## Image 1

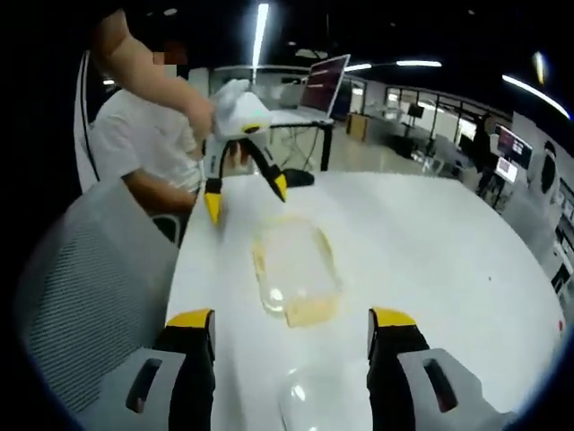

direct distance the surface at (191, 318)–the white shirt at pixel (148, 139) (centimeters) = 64.8
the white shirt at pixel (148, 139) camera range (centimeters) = 46.0
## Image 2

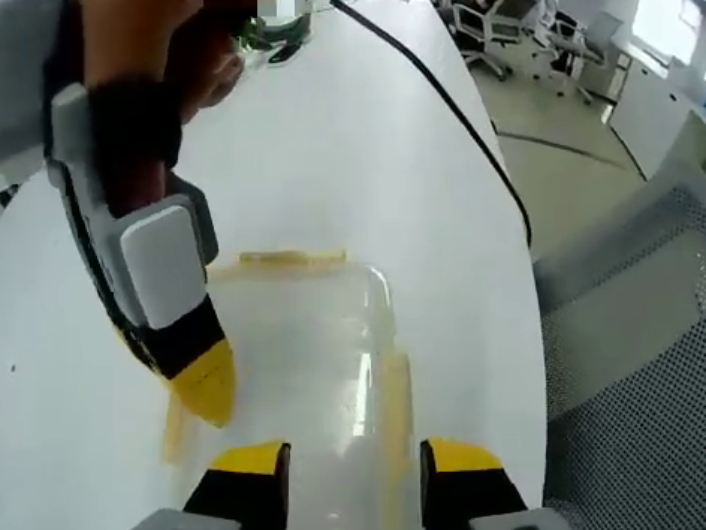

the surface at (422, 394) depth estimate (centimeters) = 19.7
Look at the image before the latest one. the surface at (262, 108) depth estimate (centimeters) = 21.2
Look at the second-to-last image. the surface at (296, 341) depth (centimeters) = 18.0
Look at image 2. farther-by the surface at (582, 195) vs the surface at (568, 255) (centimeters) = 114.2
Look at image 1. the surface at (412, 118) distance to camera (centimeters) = 345.2
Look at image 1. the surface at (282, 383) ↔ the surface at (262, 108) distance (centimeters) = 31.8
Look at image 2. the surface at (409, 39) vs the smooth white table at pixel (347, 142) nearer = smooth white table at pixel (347, 142)
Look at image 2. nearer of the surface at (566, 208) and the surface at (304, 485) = surface at (304, 485)
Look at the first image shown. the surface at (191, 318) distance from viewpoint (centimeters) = 8.8
